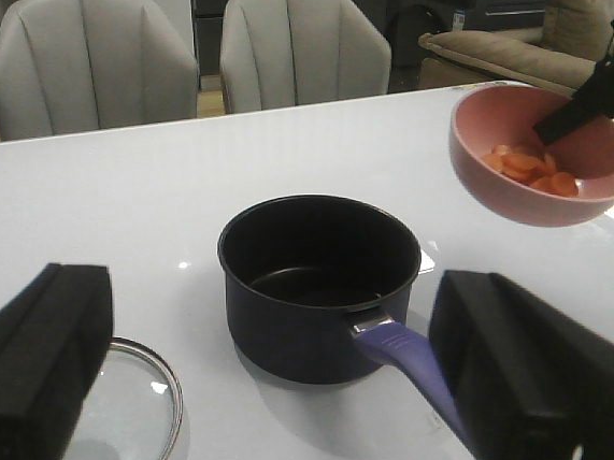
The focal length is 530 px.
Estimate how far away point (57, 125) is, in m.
1.317
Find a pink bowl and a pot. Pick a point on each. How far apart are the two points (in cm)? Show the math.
Pink bowl: pixel (496, 114), depth ~ 43.0 cm
Pot: pixel (320, 269), depth ~ 54.2 cm
Offset across the image ~ 19.5 cm
Depth offset = 54.2 - 43.0 = 11.2 cm
Total distance = sqrt(offset across the image**2 + depth offset**2) = sqrt(19.5**2 + 11.2**2) = 22.5 cm
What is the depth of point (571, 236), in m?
0.609
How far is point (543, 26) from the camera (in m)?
1.911
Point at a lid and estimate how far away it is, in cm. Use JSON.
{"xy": [130, 420], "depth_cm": 39.7}
